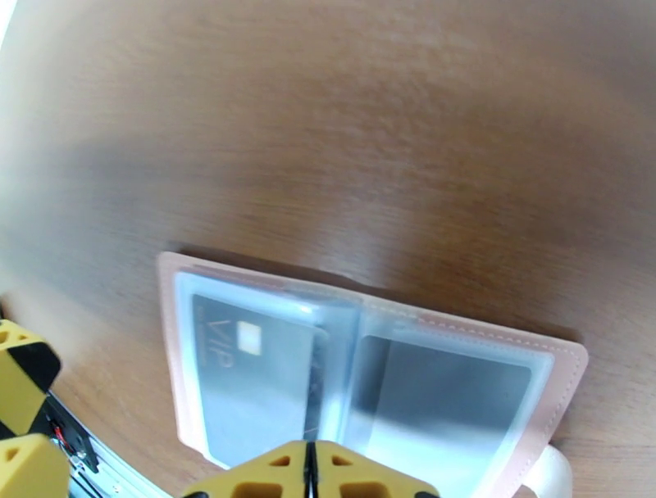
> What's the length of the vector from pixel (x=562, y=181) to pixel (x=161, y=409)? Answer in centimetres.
20.5 cm
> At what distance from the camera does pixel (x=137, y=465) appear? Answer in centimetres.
20.7 cm
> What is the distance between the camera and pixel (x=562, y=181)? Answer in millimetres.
75 mm
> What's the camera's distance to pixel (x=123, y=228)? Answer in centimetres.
14.0 cm
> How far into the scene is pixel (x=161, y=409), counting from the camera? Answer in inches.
6.5 in
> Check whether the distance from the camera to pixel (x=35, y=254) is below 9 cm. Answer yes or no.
no
